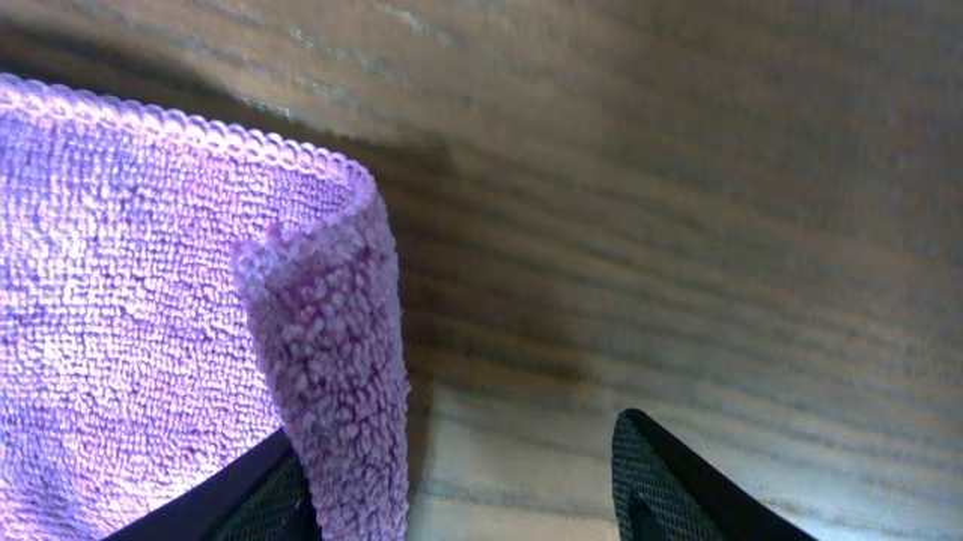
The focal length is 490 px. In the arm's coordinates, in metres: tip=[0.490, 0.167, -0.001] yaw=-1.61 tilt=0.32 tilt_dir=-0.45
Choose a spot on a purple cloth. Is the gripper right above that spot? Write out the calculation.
Purple cloth: pixel (196, 233)
Going straight down, the gripper lands at: (471, 429)
Gap right in the picture ~ -0.051 m
Gap up in the picture ~ 0.041 m
Picture right, in the arm's axes = (cos(yaw), sin(yaw)) = (cos(-1.61), sin(-1.61)) = (-0.039, -0.999)
Picture up, in the arm's axes = (-sin(yaw), cos(yaw)) = (0.999, -0.039)
Move = gap right * picture right + gap up * picture up = -0.051 * (-0.039, -0.999) + 0.041 * (0.999, -0.039) = (0.043, 0.049) m
Target = tip + move = (0.490, 0.167) + (0.043, 0.049) = (0.533, 0.216) m
Distance to move = sqrt(0.043**2 + 0.049**2) = 0.065 m
Lined up (within 0.02 m)? 0.065 >= 0.02, so no
